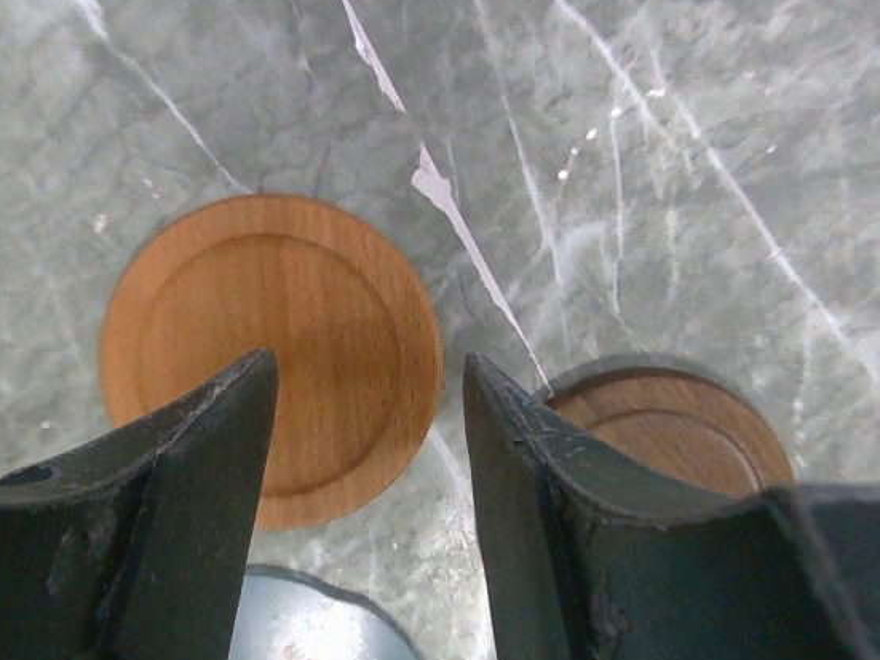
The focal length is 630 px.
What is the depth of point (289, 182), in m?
0.17
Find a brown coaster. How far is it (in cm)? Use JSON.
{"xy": [289, 275], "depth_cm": 16.4}
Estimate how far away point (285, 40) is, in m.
0.16
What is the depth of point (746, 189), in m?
0.17
